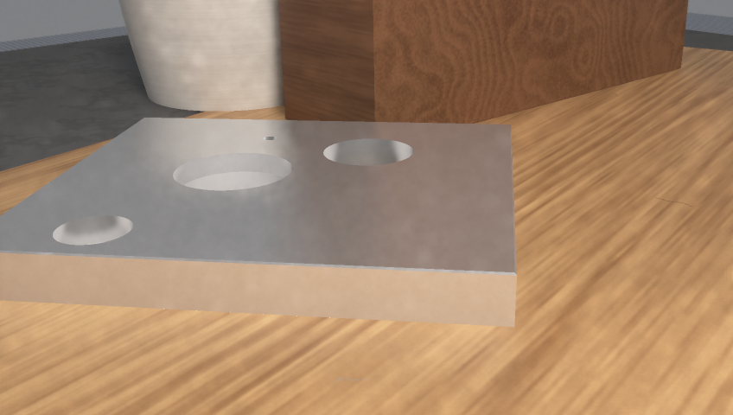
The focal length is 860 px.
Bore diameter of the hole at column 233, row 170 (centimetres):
4.0 cm
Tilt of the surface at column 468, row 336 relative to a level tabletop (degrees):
0°
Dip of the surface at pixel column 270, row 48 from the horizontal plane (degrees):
80°
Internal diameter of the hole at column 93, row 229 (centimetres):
2.2 cm
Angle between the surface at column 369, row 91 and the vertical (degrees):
0°
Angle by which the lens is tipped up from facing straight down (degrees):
69°
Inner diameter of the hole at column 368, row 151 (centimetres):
3.2 cm
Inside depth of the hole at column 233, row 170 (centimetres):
0.7 cm
